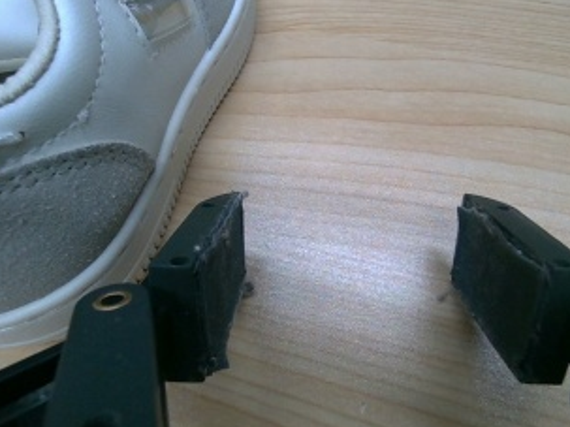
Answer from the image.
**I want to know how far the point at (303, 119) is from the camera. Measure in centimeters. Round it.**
13 cm

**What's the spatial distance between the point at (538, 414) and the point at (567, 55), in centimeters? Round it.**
13 cm

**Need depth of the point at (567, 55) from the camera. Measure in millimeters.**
142 mm

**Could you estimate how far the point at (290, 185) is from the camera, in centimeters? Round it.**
12 cm

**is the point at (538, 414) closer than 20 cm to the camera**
yes

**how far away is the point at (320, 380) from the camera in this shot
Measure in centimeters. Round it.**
10 cm

